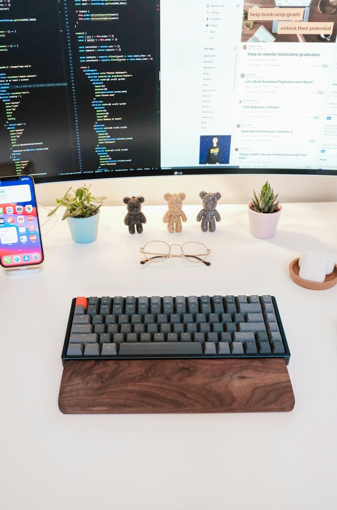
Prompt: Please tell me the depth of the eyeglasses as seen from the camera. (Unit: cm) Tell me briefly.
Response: Maybe 120.1 centimetres.

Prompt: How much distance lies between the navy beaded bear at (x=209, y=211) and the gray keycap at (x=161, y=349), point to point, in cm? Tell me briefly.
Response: ~36.6 centimetres

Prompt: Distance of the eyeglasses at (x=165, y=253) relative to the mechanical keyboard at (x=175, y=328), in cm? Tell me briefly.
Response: approx 23.4 centimetres

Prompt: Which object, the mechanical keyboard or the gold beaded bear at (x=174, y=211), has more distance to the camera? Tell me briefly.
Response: The gold beaded bear is further away.

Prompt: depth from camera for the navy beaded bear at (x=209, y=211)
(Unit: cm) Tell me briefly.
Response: Approximately 125.1 centimetres.

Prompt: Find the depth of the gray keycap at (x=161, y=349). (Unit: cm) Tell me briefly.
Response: The gray keycap at (x=161, y=349) sits about 97.0 centimetres away.

